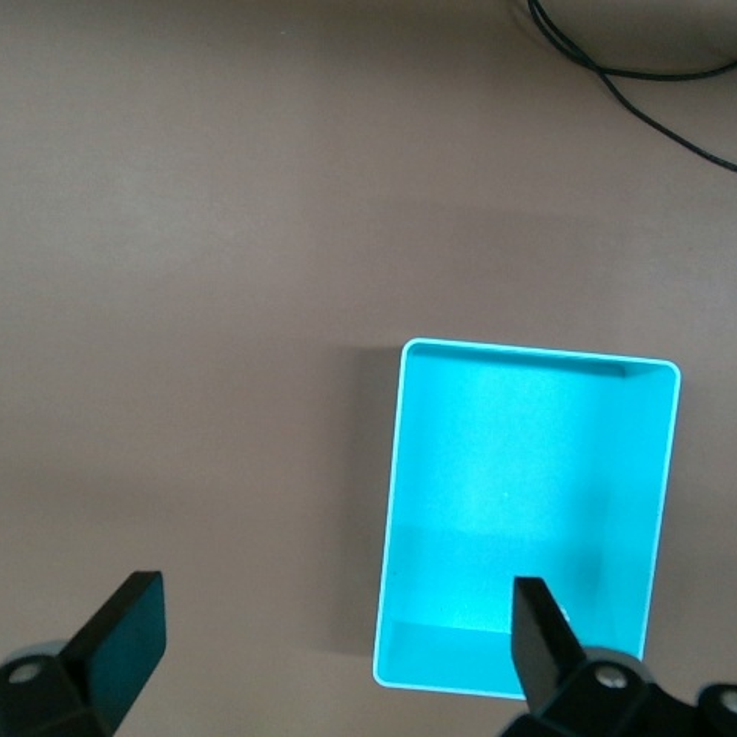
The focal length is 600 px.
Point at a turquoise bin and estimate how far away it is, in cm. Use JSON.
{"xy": [530, 452], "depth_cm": 61.4}
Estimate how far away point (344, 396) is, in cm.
61.6
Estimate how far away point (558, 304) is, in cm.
60.1
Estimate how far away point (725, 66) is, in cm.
57.4
